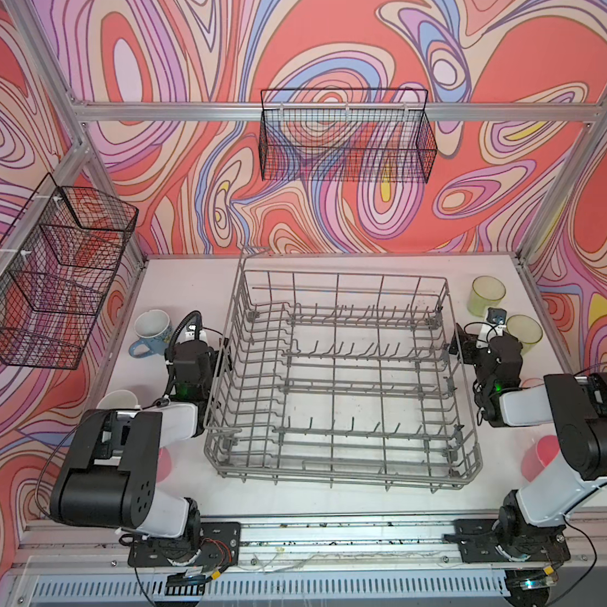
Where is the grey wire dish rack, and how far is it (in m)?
(316, 376), 0.955 m
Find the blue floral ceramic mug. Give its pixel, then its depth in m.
(152, 327), 0.969 m
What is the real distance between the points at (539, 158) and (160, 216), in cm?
104.6
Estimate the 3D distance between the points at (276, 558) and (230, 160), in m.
0.901
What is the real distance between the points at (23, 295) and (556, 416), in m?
0.881
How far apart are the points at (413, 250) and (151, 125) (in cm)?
81.6
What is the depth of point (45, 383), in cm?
84.3
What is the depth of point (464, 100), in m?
0.942
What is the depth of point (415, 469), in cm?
83.6
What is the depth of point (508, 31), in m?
0.835
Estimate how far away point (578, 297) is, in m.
1.029
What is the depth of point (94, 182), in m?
1.032
